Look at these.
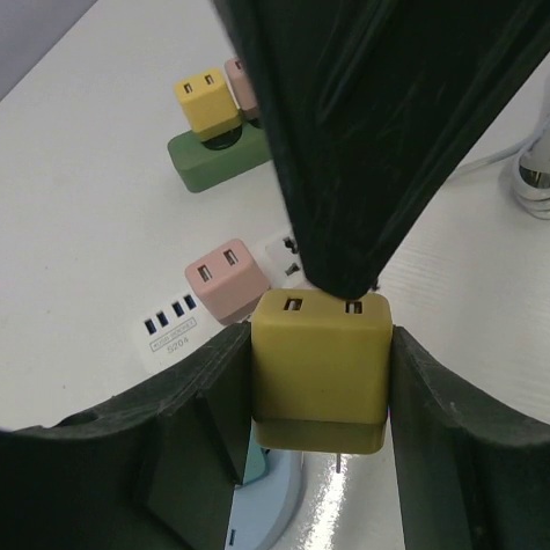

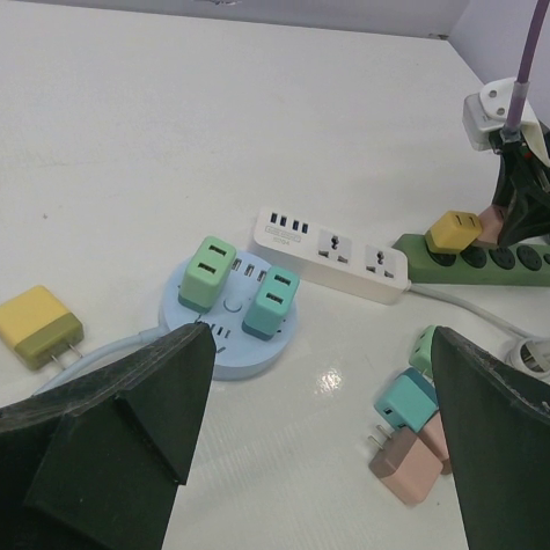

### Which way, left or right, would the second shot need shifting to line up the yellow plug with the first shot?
left

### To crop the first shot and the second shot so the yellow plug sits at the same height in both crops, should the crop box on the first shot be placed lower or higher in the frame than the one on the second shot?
higher

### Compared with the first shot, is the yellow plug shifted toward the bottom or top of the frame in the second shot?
bottom

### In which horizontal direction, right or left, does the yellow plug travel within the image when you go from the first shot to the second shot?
right

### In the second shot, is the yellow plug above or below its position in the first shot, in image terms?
below

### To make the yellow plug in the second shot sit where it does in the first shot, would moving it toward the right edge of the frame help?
no

